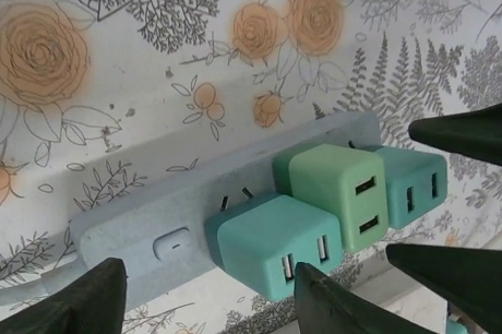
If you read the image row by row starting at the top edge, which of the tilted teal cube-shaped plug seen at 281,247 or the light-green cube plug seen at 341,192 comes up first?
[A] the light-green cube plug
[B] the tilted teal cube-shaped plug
A
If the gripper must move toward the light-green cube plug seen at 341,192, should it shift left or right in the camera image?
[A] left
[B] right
B
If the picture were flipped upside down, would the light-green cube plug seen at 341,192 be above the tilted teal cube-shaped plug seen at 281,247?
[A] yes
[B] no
B
